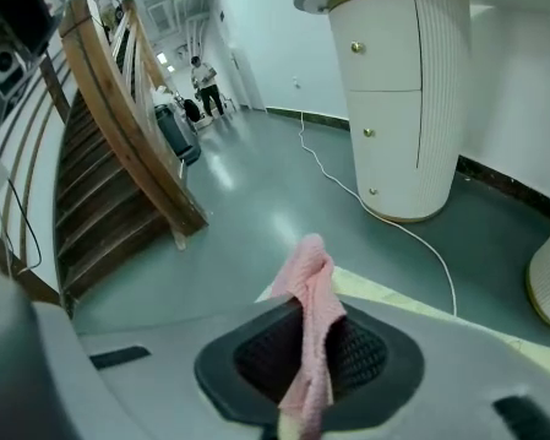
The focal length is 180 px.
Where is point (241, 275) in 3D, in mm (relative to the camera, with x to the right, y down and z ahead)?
(-137, 223, 748)

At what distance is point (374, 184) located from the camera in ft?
1.863

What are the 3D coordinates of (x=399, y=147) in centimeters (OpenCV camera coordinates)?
(33.8, -19.7, 40.4)

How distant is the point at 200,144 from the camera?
2.704 metres

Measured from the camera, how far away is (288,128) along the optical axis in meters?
1.812

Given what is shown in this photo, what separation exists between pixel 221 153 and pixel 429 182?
1947 mm

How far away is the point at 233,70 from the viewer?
3.136 m

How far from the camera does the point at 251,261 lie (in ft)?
2.556

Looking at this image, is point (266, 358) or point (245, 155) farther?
point (245, 155)

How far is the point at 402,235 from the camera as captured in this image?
57.4 cm

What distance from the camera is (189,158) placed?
204.5 cm

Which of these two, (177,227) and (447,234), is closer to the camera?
(447,234)

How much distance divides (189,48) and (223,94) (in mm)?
2204

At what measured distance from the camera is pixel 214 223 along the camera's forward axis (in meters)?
1.060

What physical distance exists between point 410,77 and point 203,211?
3.828 feet

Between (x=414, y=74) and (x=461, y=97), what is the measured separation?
0.165 meters
